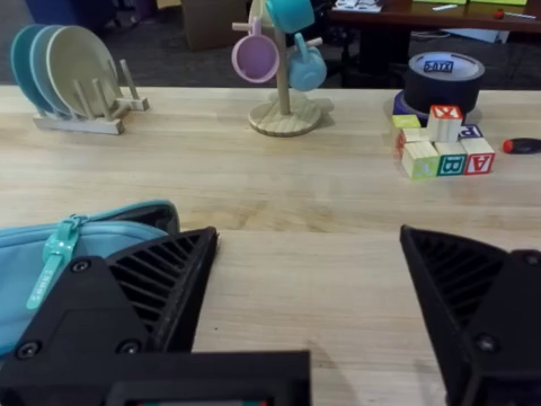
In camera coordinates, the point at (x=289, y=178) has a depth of 46.7 cm.
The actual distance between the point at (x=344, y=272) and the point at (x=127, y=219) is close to 18.3 cm.
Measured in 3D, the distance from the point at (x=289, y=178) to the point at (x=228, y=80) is 243.5 cm.
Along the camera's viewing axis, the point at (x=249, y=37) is 48.0 cm out.
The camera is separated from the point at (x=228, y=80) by 275.3 cm.
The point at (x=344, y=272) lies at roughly 36.0 cm from the camera.
